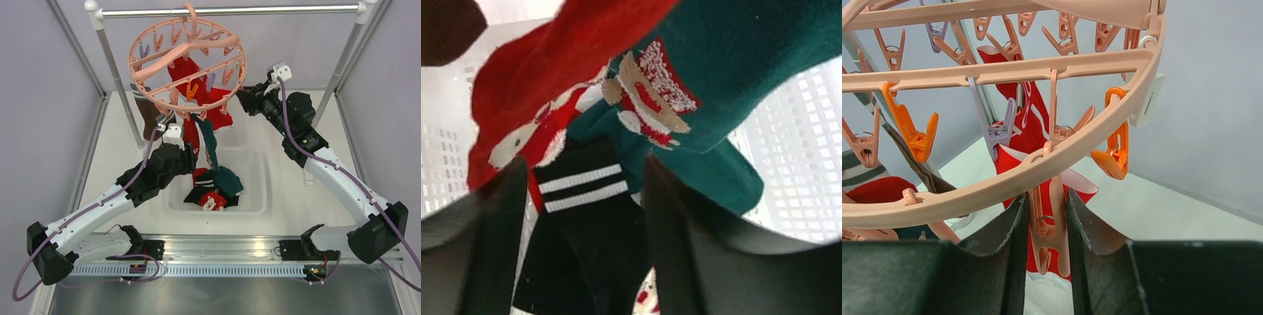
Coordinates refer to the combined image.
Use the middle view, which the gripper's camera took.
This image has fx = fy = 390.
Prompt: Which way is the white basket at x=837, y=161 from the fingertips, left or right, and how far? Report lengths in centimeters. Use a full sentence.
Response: Measured sideways from the fingers, the position of the white basket at x=837, y=161 is 21.2 centimetres to the right.

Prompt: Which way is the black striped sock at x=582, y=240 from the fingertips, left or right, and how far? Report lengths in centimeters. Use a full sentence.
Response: Measured sideways from the fingers, the position of the black striped sock at x=582, y=240 is 0.2 centimetres to the left.

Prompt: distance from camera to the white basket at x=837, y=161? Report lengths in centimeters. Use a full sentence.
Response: The white basket at x=837, y=161 lies at roughly 32.0 centimetres from the camera.

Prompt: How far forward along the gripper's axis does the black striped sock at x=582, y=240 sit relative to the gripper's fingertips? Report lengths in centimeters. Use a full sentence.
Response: Moving straight along its axis, the tool tip reaches the level of the black striped sock at x=582, y=240 after 2.8 centimetres.

